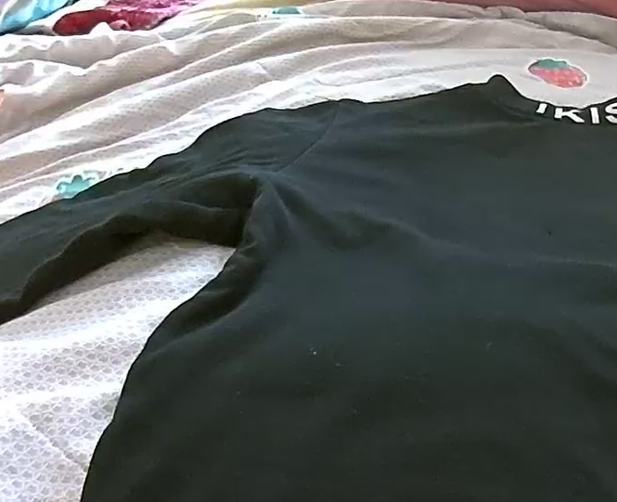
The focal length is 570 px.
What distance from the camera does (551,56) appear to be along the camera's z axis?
1.745ft

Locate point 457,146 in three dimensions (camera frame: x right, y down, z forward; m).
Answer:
(0.094, -0.070, 0.362)

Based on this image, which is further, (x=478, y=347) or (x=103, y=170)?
(x=103, y=170)

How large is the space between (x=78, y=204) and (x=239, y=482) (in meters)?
0.272

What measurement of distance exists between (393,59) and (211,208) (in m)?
0.299

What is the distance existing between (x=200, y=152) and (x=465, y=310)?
0.765 ft

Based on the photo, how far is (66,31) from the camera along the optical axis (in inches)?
28.81

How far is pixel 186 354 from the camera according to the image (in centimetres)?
20.3

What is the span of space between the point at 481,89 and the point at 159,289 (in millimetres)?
285

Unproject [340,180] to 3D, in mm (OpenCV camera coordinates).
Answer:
(17, -40, 329)

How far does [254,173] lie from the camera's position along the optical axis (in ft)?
1.007

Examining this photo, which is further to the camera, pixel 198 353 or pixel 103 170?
pixel 103 170

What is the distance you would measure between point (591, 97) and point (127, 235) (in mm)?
389

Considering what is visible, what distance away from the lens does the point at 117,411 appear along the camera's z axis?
187 mm

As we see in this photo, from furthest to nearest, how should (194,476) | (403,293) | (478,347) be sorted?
(403,293), (478,347), (194,476)

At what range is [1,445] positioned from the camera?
7.30 inches

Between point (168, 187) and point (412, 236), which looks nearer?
point (412, 236)

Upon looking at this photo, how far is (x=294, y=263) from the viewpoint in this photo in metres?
0.264

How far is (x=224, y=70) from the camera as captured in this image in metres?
0.508

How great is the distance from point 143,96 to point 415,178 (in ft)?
0.905

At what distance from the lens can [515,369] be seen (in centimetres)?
18.8

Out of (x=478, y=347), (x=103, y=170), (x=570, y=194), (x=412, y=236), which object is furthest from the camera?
(x=103, y=170)

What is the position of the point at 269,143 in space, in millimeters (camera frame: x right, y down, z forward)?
(-27, -69, 367)
